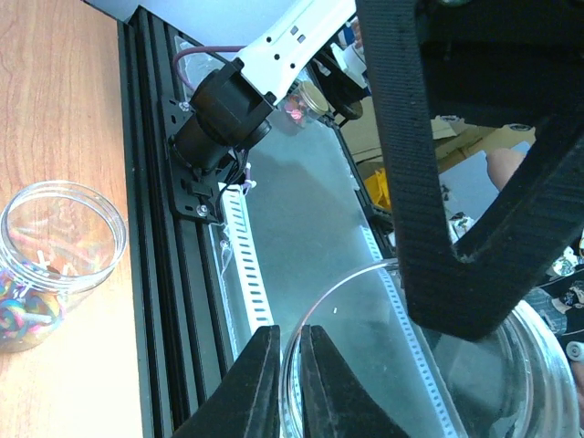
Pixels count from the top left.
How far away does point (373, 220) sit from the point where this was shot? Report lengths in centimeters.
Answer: ~79.3 centimetres
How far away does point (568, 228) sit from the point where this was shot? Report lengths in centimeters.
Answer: ~6.2 centimetres
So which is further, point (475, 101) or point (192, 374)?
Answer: point (192, 374)
